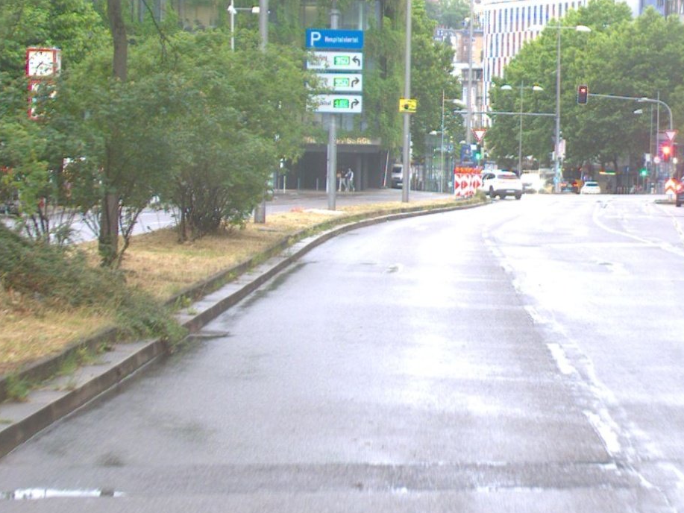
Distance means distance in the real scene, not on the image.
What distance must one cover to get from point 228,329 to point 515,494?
13.2m

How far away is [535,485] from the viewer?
13022 mm

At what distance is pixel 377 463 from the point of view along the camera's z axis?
547 inches

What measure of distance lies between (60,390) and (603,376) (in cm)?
478

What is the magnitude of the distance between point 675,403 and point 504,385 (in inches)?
74.3

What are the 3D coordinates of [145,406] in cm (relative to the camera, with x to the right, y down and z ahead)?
(-135, 101, 1757)

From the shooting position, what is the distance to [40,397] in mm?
15765

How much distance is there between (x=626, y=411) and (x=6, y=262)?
6.91 metres

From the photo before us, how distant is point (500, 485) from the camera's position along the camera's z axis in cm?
1303

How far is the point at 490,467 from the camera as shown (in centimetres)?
1384

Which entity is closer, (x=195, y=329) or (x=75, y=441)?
(x=75, y=441)

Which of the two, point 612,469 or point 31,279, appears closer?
point 612,469

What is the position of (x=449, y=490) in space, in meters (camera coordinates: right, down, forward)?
(0.54, 1.16, 12.77)

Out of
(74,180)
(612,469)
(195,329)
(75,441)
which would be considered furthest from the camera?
(74,180)

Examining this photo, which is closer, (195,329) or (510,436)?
(510,436)

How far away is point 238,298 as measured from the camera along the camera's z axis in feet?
92.0

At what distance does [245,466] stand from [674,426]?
336 cm

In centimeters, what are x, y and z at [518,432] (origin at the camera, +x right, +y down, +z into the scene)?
(107, 107, 1554)

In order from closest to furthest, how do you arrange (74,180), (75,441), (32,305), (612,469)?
(612,469), (75,441), (32,305), (74,180)

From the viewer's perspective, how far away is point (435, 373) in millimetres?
19869

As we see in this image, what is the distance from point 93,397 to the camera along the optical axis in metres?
16.7

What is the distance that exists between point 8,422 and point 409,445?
2.33 m

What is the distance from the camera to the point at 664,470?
1365cm
